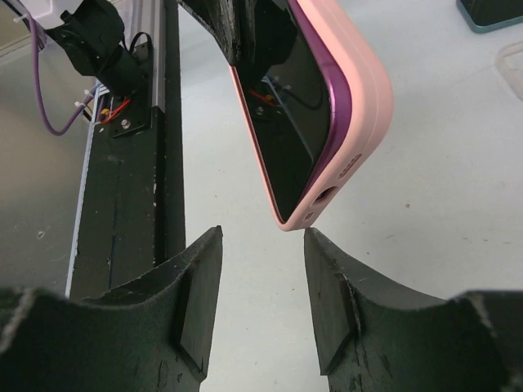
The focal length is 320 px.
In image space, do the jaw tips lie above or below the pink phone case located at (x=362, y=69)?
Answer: In the frame, the jaw tips are below the pink phone case located at (x=362, y=69).
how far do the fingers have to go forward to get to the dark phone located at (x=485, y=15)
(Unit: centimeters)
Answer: 32.0 cm along the approach axis.
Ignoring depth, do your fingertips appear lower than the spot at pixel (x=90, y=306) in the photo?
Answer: No.
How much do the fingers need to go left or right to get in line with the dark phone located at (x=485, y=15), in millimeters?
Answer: 261 mm to the right to line up with the dark phone located at (x=485, y=15).
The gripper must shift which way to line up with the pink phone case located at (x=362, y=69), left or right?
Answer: The pink phone case located at (x=362, y=69)? right.
